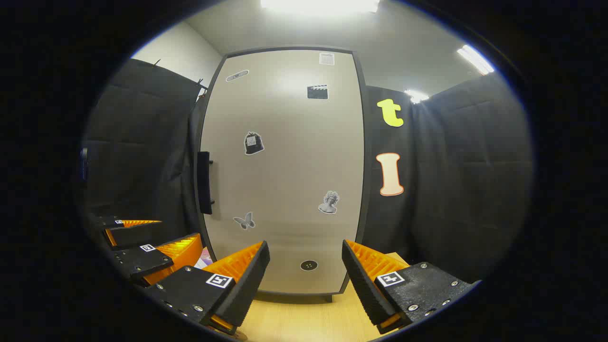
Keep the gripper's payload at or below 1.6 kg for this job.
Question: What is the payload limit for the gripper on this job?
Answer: The payload limit is 1.6 kg.

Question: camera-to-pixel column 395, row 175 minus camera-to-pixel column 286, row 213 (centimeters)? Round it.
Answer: 62 cm farther.

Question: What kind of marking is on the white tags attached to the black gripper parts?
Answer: The tags have a black-and-white square marker pattern printed on them.

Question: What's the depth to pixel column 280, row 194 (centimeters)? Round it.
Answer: Roughly 28 cm from the viewpoint.

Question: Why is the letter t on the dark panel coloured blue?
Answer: It isn't blue; it's yellow-green.

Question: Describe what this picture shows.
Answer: A fisheye view shows black and orange gripper fingers in front of a pale panel with grey stickers, with dark curtains at the sides and two cut-out letters on the right.

